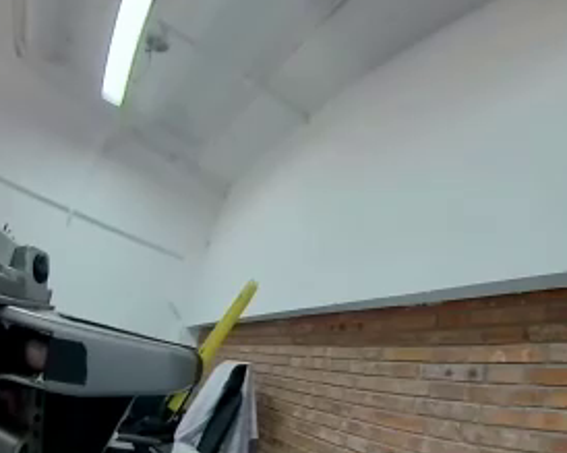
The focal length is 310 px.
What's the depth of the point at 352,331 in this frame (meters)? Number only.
1.332

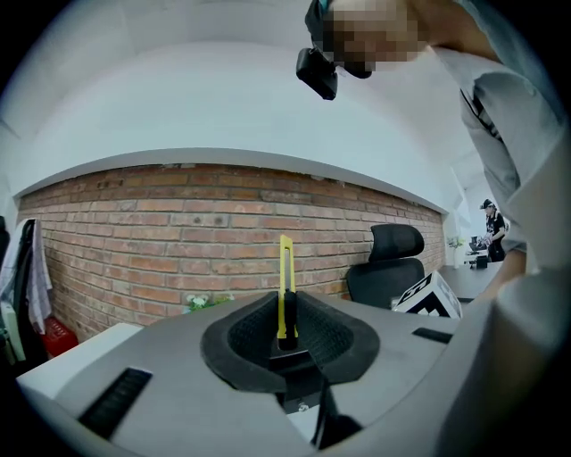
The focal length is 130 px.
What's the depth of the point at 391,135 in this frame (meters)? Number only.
0.808

